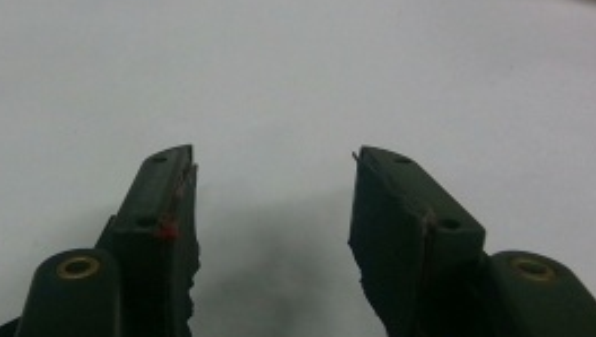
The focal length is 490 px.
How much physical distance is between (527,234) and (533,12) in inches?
4.02

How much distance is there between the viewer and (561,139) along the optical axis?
16.2cm

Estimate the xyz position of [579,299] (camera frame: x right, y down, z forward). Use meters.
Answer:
(0.035, 0.016, 0.066)

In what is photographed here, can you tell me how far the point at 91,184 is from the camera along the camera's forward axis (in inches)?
5.15

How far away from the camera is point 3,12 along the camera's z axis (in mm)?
166

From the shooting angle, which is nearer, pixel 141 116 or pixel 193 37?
pixel 141 116

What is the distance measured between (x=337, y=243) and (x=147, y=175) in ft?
0.202

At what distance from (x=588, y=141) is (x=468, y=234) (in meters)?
0.110

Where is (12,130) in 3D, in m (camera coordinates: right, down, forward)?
(-0.086, -0.012, 0.137)

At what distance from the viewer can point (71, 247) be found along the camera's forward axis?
120 mm

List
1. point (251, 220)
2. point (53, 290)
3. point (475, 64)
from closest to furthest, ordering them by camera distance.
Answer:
point (53, 290) < point (251, 220) < point (475, 64)

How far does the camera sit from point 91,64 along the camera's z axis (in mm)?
156

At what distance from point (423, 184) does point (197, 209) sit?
0.214ft

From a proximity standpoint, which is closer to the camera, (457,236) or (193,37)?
(457,236)

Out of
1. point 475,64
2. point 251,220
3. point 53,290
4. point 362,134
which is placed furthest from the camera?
point 475,64

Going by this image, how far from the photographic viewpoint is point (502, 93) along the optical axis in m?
0.171

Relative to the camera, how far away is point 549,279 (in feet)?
0.230

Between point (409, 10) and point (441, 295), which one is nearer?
point (441, 295)

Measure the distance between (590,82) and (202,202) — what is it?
0.451 feet

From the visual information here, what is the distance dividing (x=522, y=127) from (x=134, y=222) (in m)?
0.133

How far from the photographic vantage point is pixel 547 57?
18.5cm

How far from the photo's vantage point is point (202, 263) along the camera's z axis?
0.123 m

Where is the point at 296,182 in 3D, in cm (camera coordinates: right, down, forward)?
(-0.1, 0.4, 14.1)
